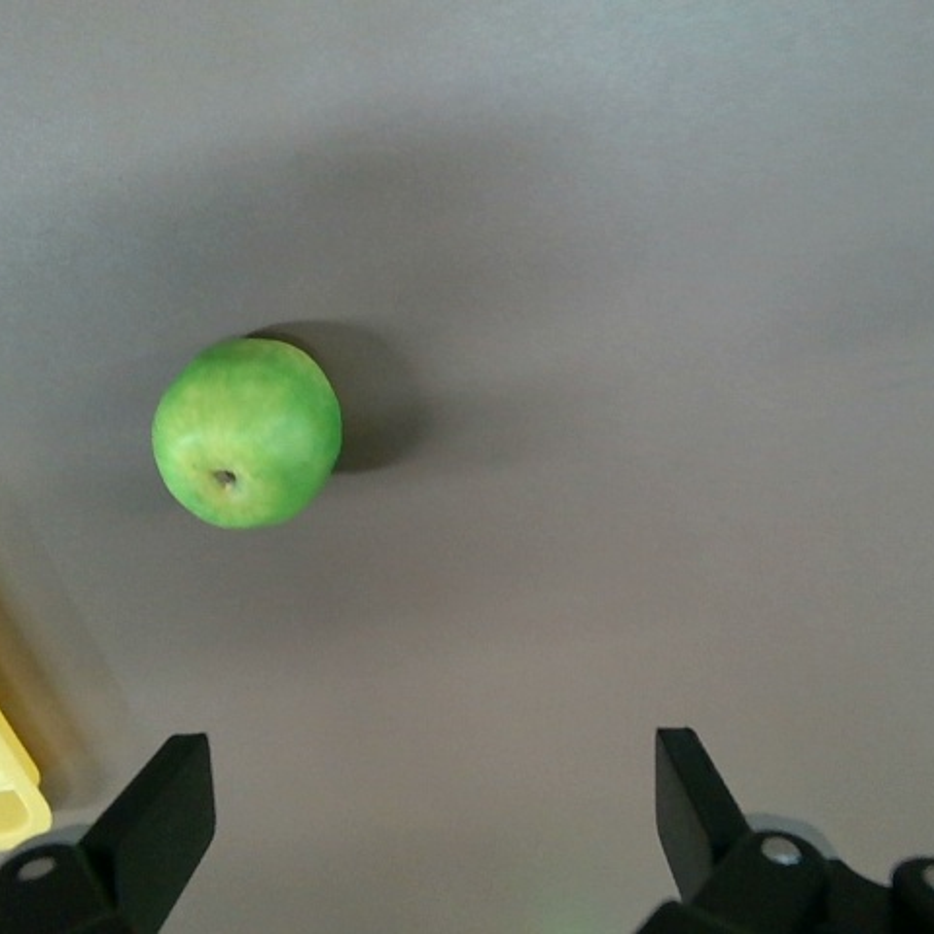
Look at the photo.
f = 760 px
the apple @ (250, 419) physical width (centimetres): 8.1
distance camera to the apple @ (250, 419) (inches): 11.8
